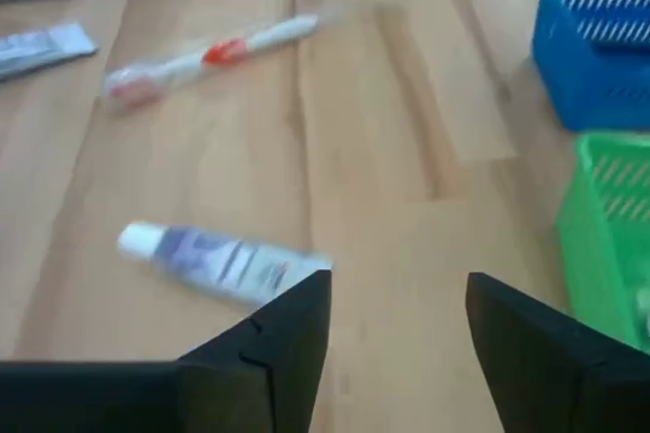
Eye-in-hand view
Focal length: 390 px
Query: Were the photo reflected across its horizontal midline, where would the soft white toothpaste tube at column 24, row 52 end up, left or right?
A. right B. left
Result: B.
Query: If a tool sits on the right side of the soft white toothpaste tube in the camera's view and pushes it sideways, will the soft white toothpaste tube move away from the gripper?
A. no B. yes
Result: B.
